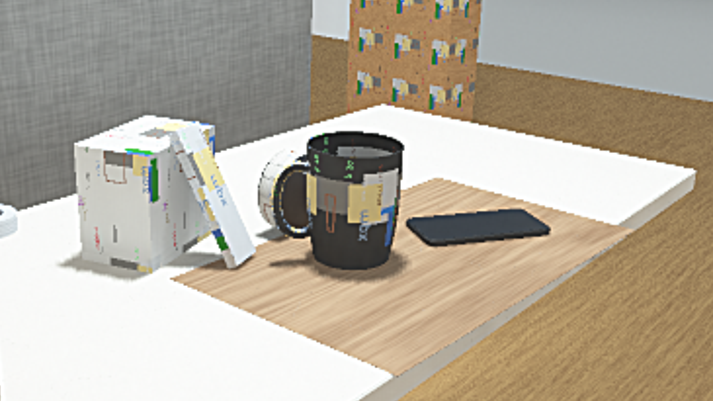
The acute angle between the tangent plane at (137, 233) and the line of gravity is 0 degrees.
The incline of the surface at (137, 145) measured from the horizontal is 2 degrees.
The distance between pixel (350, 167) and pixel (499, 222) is 0.24 m.
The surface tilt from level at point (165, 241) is 90 degrees.
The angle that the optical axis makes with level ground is 19 degrees.
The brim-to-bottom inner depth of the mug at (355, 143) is 0.11 m.
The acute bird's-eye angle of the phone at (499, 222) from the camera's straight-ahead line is 69 degrees.
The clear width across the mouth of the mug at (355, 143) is 0.09 m.
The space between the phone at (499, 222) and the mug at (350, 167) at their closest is 0.05 m.
